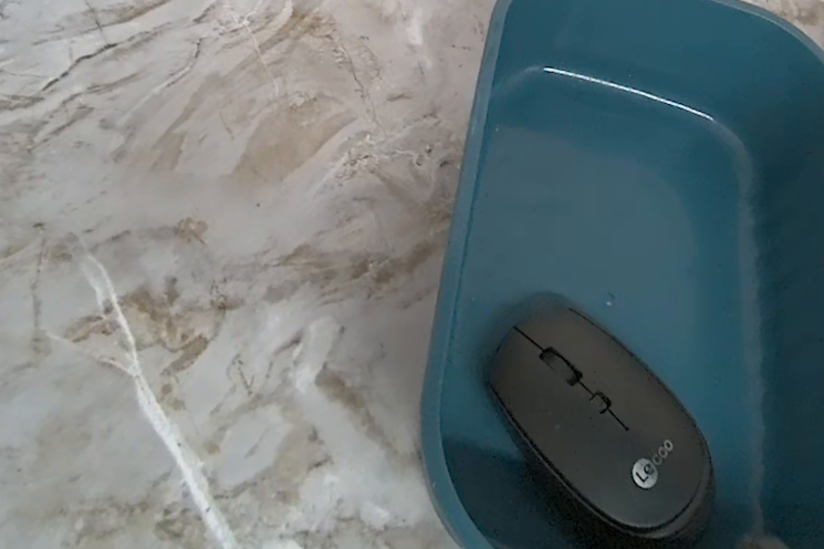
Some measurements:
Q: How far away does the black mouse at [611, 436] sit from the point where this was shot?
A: That's 27.4 centimetres.
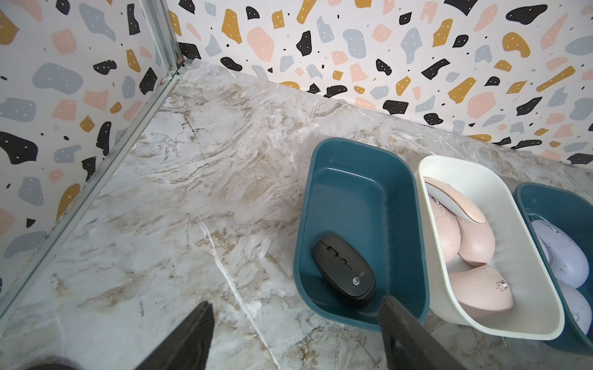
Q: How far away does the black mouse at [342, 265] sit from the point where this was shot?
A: That's 27.8 centimetres.
